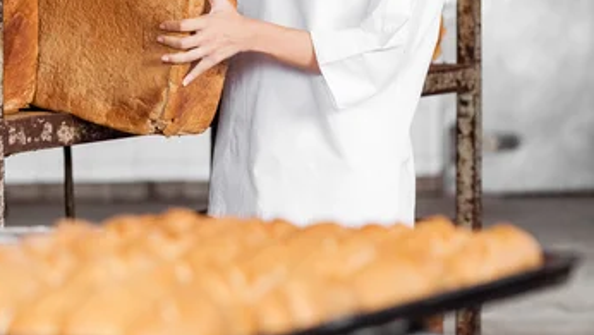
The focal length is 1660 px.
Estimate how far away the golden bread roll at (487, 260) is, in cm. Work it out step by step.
Endpoints: (445, 265), (541, 248)
Actual size ~ 8.7 cm
Size in pixels = sqrt((541 - 445)**2 + (265 - 248)**2) = 97 px
Distance from the camera = focal length * actual size / size in pixels = 1660 * 8.7 / 97 = 148.9 cm
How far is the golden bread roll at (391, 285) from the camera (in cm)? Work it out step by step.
Endpoints: (357, 292), (441, 271)
Actual size ~ 7.1 cm
Size in pixels = sqrt((441 - 357)**2 + (292 - 271)**2) = 87 px
Distance from the camera = focal length * actual size / size in pixels = 1660 * 7.1 / 87 = 135.5 cm
